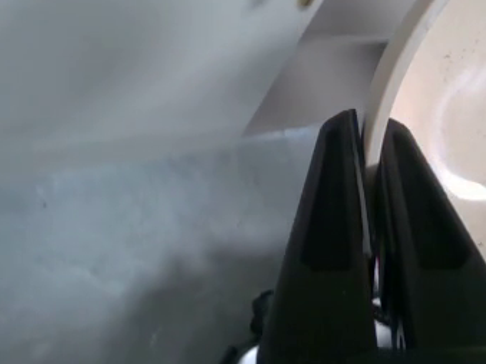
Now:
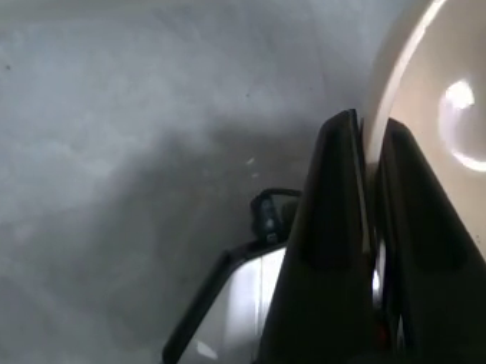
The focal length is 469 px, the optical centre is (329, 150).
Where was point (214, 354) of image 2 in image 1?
out of view
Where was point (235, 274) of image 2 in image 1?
[242, 361]
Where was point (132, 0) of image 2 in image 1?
[161, 150]
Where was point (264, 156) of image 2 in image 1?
[253, 274]
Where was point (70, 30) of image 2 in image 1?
[98, 174]
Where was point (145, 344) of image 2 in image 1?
out of view
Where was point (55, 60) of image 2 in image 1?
[83, 199]
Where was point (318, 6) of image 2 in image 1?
[294, 151]
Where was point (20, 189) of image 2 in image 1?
[42, 310]
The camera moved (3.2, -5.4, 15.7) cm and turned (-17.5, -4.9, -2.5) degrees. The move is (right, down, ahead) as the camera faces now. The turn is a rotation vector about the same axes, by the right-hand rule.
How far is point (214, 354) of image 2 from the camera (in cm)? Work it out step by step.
Match in image 1: out of view, so can't triangulate
Depth ≈ 47.8 cm
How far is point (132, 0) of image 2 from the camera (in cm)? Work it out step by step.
Match in image 1: (161, 150)
Lens distortion: small
Corrected for the turn = (161, 150) rotated by (17.5, 4.9, 2.5) degrees = (201, -3)
Shift in x = 201 - 132 = 69 px
Pixels from centre = 201 - 329 = -128 px
Depth = (focal length · move right - pixels from centre · move ahead) / shift = (469 · 3.2 - (-128) · 15.7) / 69 = (1500.8 - (-2009.6)) / 69 = 3510.4 / 69 = 50.9 cm
